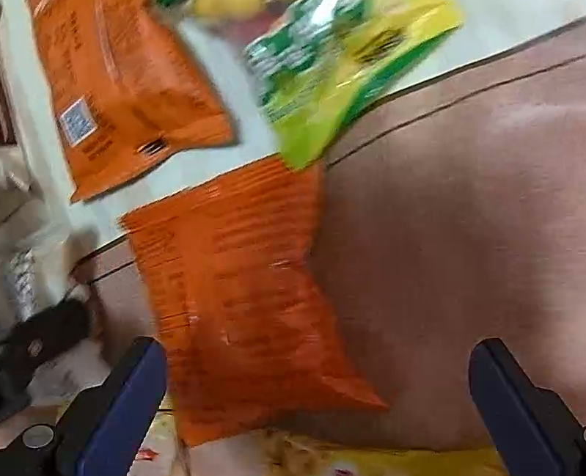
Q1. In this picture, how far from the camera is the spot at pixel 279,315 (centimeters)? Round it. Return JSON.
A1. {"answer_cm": 14}

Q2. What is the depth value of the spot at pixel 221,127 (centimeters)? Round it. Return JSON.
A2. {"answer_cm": 15}

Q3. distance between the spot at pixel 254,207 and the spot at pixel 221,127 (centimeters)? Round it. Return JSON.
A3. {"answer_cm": 3}

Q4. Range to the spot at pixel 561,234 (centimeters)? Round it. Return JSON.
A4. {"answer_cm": 12}

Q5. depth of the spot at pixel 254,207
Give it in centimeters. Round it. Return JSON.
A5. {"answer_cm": 14}

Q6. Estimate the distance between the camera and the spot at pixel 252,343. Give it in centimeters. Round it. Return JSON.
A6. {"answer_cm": 15}

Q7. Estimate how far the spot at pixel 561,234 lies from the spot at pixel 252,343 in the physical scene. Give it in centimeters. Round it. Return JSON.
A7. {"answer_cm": 10}

